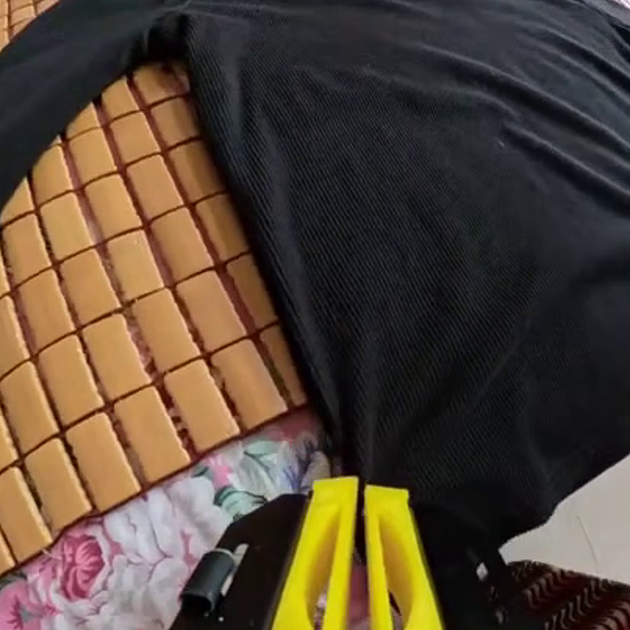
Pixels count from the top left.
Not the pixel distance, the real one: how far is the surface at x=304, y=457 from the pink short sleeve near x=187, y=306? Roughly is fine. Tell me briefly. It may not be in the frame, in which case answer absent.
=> absent
is the woven bamboo mat near x=85, y=341 further away than 5.3 in from cam
Yes or no? It may not be in the frame, in which case answer absent.
=> Yes.
what is distance of the surface at x=365, y=425 to the camera
Roughly is fine. Use a full sentence.
=> Along the camera's viewing axis, the surface at x=365, y=425 is 9 in out.
